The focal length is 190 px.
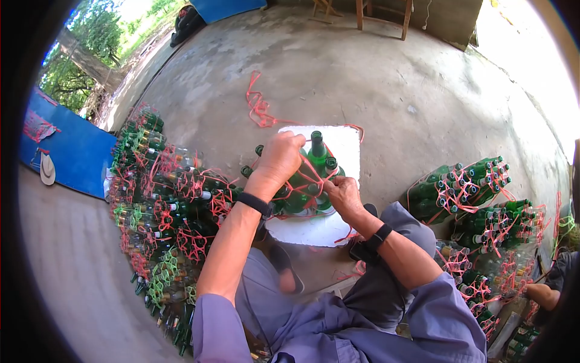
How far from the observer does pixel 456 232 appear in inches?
24.12

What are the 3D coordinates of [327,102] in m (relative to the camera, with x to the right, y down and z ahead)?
(0.146, -0.461, 1.006)

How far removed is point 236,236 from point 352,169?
488 mm

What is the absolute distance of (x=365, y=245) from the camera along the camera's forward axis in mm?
344

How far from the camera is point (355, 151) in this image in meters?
0.673

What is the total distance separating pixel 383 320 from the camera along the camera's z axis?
34.0 cm

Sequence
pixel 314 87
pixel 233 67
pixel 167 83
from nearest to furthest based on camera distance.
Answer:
pixel 314 87 < pixel 233 67 < pixel 167 83

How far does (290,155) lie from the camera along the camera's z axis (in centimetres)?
35.0

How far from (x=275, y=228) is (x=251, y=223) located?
14.17 inches

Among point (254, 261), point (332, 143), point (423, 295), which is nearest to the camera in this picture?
point (423, 295)

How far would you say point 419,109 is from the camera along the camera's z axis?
873 mm

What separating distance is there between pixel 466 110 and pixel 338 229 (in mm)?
1185

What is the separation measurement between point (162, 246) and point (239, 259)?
0.938 meters

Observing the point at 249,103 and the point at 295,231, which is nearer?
the point at 295,231

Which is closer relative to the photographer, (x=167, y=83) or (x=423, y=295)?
(x=423, y=295)

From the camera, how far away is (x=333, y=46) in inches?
44.71

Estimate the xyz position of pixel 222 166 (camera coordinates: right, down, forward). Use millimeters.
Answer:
(-478, -91, 1033)

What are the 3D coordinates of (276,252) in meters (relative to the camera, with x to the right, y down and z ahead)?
(-0.121, 0.328, 0.822)

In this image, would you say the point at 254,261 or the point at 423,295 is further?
the point at 254,261

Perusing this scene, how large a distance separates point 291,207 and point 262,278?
21.9cm

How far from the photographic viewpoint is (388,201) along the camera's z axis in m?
0.793

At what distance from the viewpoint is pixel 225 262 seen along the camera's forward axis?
10.28 inches

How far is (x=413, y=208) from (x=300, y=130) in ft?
1.973
